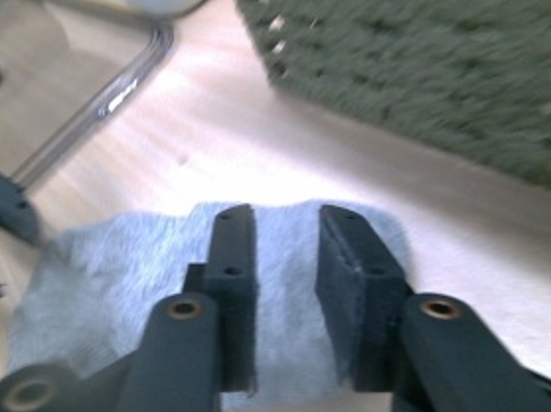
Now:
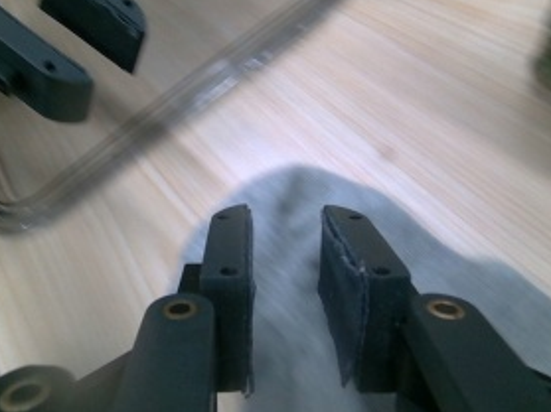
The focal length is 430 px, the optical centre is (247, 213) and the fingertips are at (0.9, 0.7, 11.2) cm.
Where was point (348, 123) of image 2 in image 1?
[161, 145]
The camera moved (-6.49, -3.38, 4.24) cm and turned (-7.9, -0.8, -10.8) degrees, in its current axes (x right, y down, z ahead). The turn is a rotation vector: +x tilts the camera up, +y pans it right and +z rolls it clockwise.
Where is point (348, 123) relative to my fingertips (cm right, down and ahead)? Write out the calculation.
Match in image 1: (161, 145)
Lens distortion: small
Corrected for the turn = (161, 145) rotated by (7.9, 0.8, 10.8) degrees = (185, 68)
Disparity in x = 185 - 348 = -163 px
Pixels from centre = 185 - 247 = -62 px
Depth = (focal length * move right - pixels from centre * move ahead) / disparity = (430 * (-6.49) - (-62) * 4.24) / (-163) = (-2790.7 - (-262.88)) / (-163) = -2527.82 / (-163) = 15.5 cm
Right of the camera = (x - centre x) * depth / focal length = (348 - 247) * 15.5 / 430 = 3.6 cm
Down from the camera = (y - centre y) * depth / focal length = (123 - 213) * 15.5 / 430 = -3.2 cm
From the fingertips = (right, down, depth) - fingertips = (3.6, -3.2, 15.5) - (0.9, 0.7, 11.2) = (2.7, -3.9, 4.3) cm
Between the fingers? no
